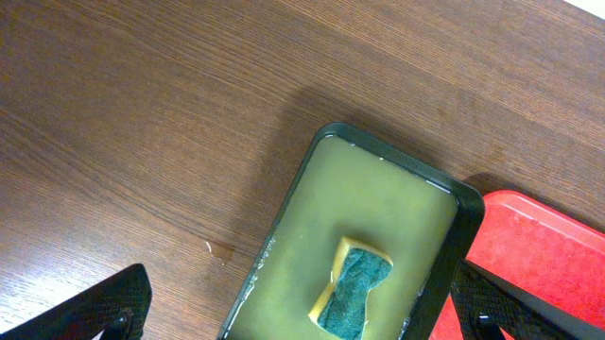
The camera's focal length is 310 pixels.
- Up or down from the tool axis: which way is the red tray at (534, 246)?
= down
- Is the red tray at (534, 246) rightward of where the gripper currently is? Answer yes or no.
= yes
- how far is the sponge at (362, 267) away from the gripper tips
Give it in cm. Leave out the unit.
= 22.6
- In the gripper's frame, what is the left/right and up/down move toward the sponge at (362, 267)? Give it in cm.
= 5.9 right, then 14.8 down
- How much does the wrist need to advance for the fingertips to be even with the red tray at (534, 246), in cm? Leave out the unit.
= 20.2
